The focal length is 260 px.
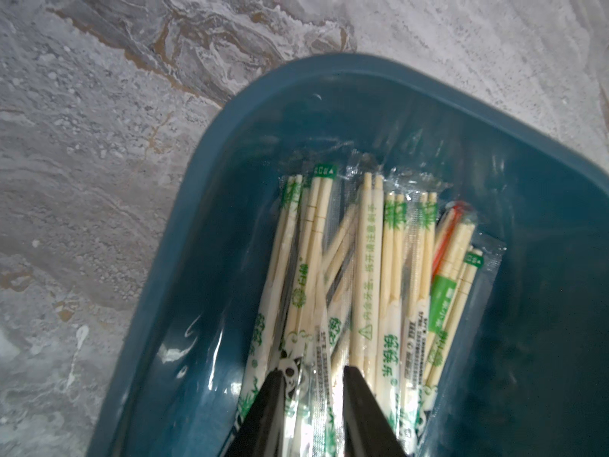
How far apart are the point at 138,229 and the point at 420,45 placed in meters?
0.174

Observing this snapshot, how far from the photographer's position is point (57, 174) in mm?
120

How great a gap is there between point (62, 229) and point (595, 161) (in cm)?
30.2

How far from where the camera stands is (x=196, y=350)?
0.384 feet

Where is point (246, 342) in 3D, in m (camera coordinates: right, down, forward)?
(-0.027, 0.051, 0.121)

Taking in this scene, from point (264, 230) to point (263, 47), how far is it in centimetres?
8.7

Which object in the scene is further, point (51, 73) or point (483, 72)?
point (483, 72)

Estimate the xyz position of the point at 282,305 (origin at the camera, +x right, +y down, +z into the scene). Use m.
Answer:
(-0.009, 0.031, 0.110)

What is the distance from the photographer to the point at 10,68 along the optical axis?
0.118 m

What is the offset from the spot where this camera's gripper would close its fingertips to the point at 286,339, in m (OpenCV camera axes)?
(-0.011, -0.008, 0.014)

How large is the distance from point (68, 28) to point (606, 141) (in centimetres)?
30.7

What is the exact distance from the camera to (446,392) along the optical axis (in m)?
0.138

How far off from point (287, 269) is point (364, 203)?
1.75 inches

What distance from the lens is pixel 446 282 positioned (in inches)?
4.92

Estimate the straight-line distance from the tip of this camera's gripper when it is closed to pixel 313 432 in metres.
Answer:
0.033

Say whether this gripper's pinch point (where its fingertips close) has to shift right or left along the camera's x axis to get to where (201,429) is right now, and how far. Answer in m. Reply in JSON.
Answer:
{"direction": "left", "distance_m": 0.052}

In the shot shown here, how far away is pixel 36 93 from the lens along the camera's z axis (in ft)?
0.392

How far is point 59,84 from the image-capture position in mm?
121

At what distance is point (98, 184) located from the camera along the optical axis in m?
0.122

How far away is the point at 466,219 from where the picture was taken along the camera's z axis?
0.430 ft

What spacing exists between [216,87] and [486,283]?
0.174m

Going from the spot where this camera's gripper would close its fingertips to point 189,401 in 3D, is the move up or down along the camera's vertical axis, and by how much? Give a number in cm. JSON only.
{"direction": "down", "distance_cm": 2.3}

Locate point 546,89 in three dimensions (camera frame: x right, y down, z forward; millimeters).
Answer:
(150, -80, 155)
